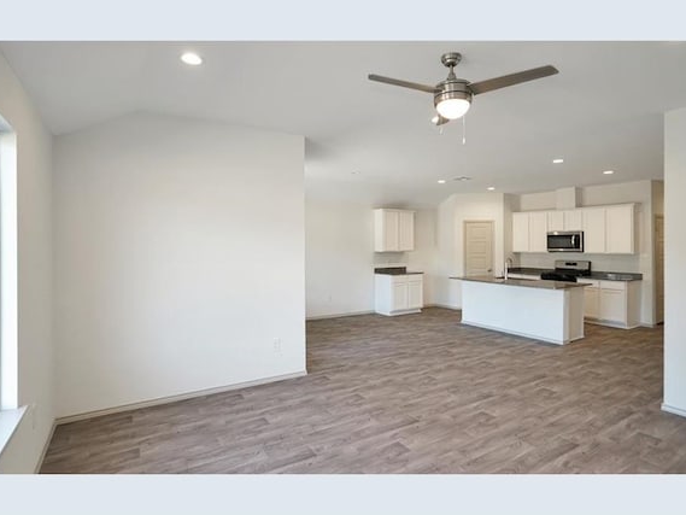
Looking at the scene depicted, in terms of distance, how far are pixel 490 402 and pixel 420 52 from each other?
116 inches

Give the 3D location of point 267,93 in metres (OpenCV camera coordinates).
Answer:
(-0.60, -1.29, 3.04)

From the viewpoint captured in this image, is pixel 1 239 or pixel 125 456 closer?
pixel 1 239

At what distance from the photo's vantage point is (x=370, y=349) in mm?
5411

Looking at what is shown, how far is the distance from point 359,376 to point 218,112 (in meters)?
3.02

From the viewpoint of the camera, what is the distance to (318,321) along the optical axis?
755 centimetres

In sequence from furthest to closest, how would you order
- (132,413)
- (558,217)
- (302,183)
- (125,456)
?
(558,217) → (302,183) → (132,413) → (125,456)

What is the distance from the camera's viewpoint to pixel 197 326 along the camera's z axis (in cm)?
370

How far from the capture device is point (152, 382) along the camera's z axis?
351cm

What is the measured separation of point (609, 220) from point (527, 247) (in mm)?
1613

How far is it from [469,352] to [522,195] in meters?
4.76

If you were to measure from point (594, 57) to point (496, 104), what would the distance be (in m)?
0.93

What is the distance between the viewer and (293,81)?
2.81 meters

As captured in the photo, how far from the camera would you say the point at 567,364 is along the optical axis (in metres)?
4.53

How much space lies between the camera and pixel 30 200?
8.14 ft

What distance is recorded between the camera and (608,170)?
5752 millimetres

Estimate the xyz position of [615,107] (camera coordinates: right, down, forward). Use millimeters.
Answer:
(2356, -1291, 3271)

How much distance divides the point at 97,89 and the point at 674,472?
450 centimetres

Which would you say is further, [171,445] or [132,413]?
[132,413]

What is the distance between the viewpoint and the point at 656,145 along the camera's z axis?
172 inches

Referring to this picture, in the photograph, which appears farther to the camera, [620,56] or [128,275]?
[128,275]

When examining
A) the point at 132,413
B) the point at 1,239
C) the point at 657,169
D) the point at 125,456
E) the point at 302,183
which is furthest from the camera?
the point at 657,169

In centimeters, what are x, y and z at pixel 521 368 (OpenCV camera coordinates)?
(207, 129, 442)
